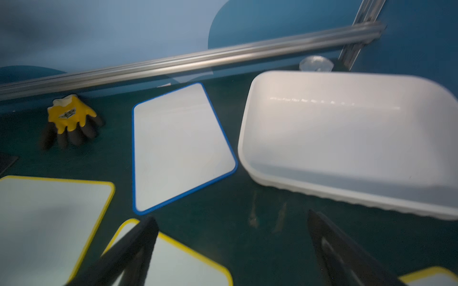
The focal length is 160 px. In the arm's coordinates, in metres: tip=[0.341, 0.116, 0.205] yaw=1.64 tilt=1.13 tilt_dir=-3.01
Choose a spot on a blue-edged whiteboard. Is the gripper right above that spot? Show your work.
Blue-edged whiteboard: pixel (178, 148)
Where the gripper would land: (246, 253)
Offset right in the picture ≈ -0.147 m
Offset up in the picture ≈ 0.189 m
Picture right, in the arm's axes = (cos(yaw), sin(yaw)) = (cos(1.64), sin(1.64)) = (-0.069, 0.998)
Picture up, in the arm's axes = (-sin(yaw), cos(yaw)) = (-0.998, -0.069)
Move = offset right × picture right + offset up × picture up = -0.147 × (-0.069, 0.998) + 0.189 × (-0.998, -0.069) = (-0.178, -0.160) m
New position = tip + move = (0.341, 0.116) + (-0.178, -0.160) = (0.163, -0.044) m
Distance to move = √((-0.178)² + (-0.160)²) = 0.239 m
Lined up (within 0.02 m)? 0.239 ≥ 0.02, so no
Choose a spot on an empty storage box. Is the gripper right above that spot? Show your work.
Empty storage box: pixel (347, 148)
Where the gripper would land: (246, 253)
Offset right in the picture ≈ 0.210 m
Offset up in the picture ≈ 0.162 m
Picture right, in the arm's axes = (cos(yaw), sin(yaw)) = (cos(1.64), sin(1.64)) = (-0.069, 0.998)
Picture up, in the arm's axes = (-sin(yaw), cos(yaw)) = (-0.998, -0.069)
Move = offset right × picture right + offset up × picture up = 0.210 × (-0.069, 0.998) + 0.162 × (-0.998, -0.069) = (-0.176, 0.198) m
New position = tip + move = (0.341, 0.116) + (-0.176, 0.198) = (0.165, 0.314) m
Distance to move = √((-0.176)² + 0.198²) = 0.265 m
Lined up (within 0.02 m)? 0.265 ≥ 0.02, so no
